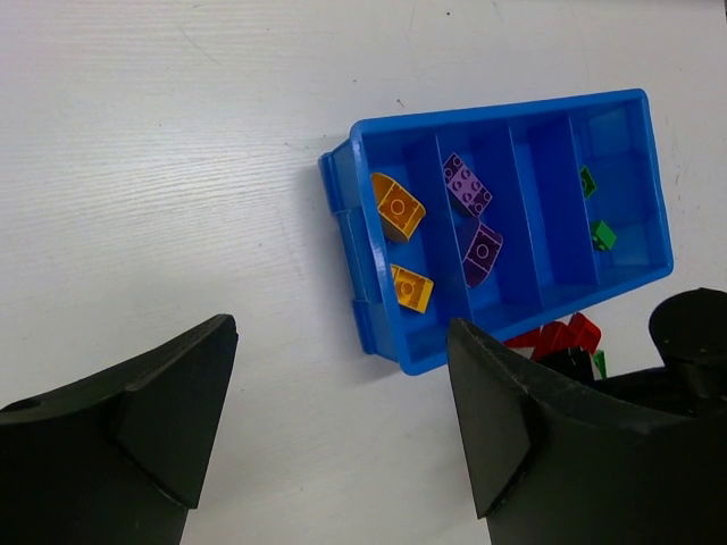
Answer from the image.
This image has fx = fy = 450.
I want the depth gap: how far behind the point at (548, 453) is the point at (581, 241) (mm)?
395 millimetres
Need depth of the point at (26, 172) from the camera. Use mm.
318 millimetres
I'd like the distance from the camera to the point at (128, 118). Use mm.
344 millimetres
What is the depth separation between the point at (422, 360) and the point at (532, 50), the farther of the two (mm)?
154 millimetres
